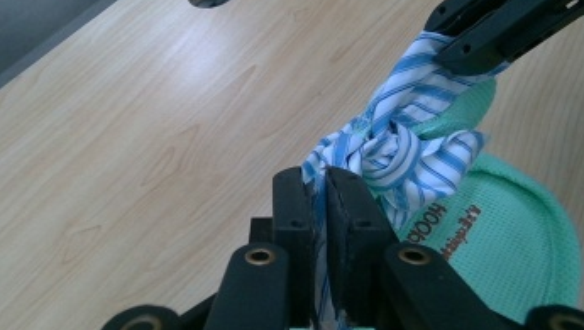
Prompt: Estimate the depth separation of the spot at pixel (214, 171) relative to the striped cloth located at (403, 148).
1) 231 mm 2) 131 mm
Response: 2) 131 mm

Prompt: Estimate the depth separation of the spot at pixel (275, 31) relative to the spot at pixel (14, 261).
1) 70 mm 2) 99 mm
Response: 2) 99 mm

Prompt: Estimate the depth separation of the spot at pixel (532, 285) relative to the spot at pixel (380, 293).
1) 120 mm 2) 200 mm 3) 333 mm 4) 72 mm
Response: 1) 120 mm

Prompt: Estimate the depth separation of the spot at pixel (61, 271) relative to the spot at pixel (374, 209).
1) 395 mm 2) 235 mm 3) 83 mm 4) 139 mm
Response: 4) 139 mm

